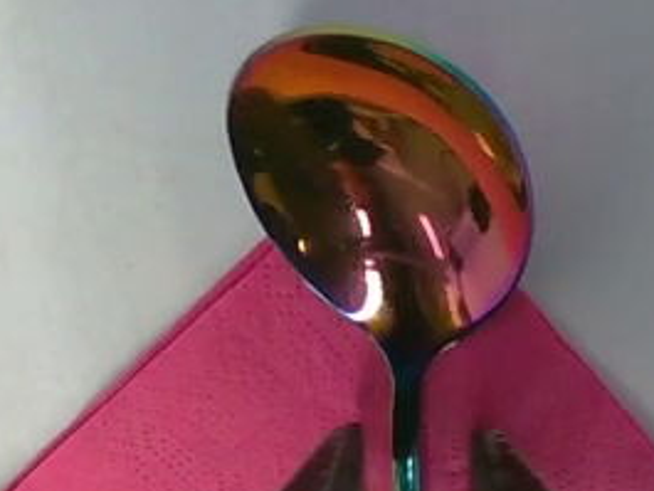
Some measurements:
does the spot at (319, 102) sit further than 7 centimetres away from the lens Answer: yes
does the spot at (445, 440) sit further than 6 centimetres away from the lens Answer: yes
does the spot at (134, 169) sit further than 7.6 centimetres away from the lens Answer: yes
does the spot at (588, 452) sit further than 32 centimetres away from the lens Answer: no
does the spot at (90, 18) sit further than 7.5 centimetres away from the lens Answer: yes
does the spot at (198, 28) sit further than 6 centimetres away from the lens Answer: yes
